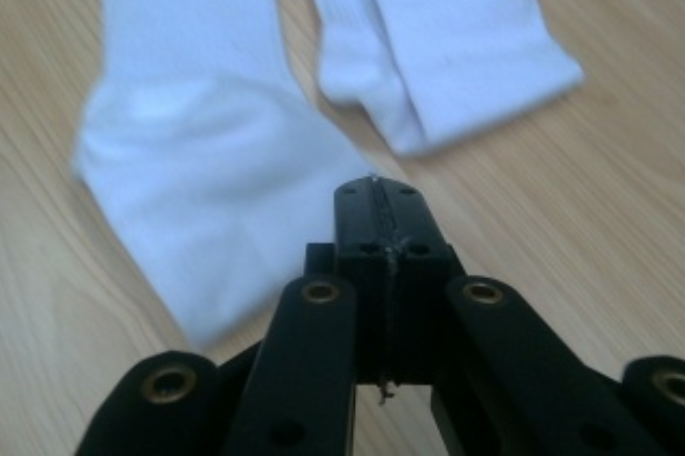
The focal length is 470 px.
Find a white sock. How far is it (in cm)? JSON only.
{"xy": [360, 80], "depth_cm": 18.4}
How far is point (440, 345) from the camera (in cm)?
7.7
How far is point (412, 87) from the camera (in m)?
0.177
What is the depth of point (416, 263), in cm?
7.8
